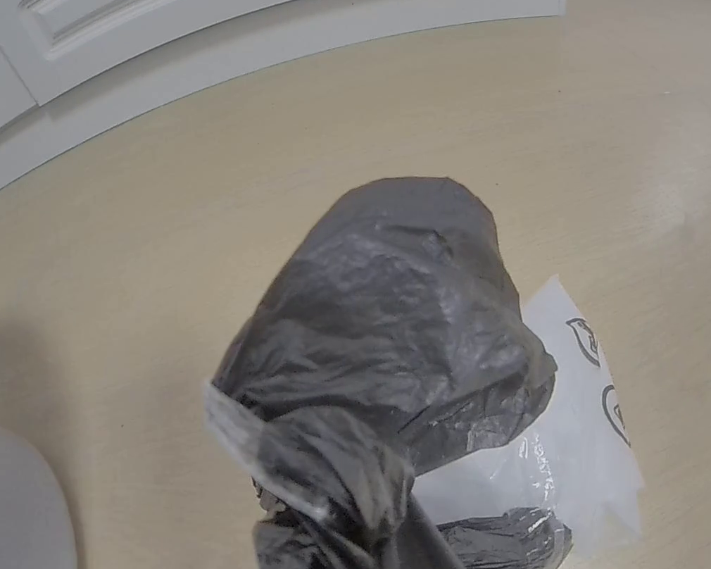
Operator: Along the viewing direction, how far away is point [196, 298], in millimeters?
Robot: 245 millimeters.
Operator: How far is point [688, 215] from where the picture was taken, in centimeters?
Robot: 22.3 centimeters.
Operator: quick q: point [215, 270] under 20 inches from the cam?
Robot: Yes.
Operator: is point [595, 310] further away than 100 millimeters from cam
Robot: Yes.
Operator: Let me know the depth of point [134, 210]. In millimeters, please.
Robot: 321 millimeters.
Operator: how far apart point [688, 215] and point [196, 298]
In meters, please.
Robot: 0.381 meters.
